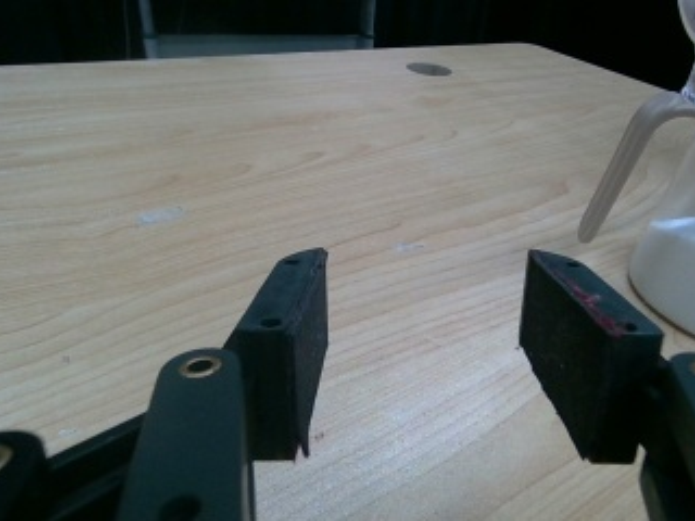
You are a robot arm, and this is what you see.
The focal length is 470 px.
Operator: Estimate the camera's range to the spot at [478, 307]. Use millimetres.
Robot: Depth: 204 mm.
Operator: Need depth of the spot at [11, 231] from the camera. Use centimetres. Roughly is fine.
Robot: About 23 cm.
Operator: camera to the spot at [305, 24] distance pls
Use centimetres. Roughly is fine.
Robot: Roughly 167 cm.
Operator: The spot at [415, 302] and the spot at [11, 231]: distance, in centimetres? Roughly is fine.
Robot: 19 cm or so.
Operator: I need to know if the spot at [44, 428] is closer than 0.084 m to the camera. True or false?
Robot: False
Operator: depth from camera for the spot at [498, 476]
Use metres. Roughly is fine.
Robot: I'd estimate 0.14 m.
